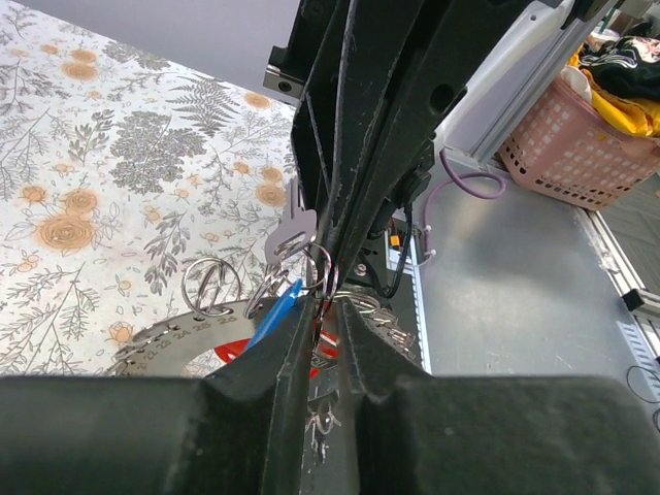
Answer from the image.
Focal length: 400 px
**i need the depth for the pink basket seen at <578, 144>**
The estimated depth of the pink basket seen at <578, 144> from the camera is 674 mm.

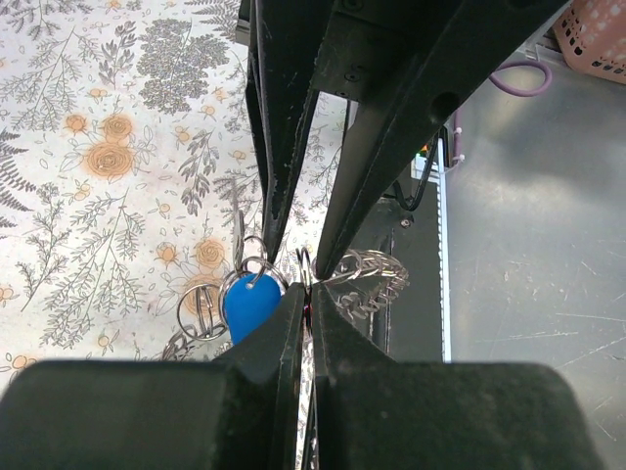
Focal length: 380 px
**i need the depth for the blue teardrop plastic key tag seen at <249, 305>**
The estimated depth of the blue teardrop plastic key tag seen at <249, 305> from the camera is 137 mm.

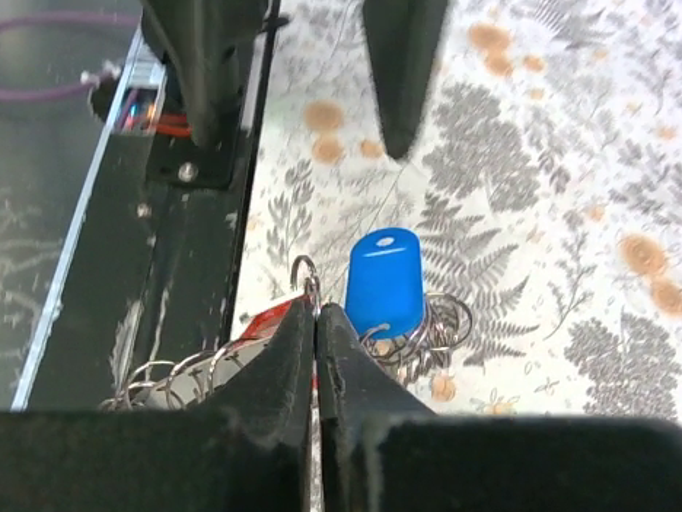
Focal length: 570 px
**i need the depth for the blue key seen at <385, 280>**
The estimated depth of the blue key seen at <385, 280> from the camera is 156 mm.

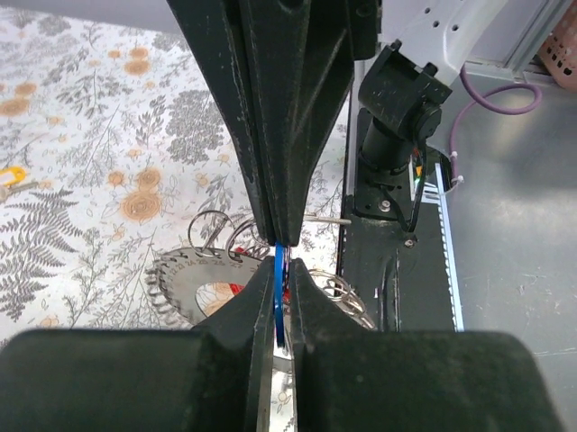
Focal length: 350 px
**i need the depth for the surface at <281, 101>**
The estimated depth of the surface at <281, 101> from the camera is 100 mm.

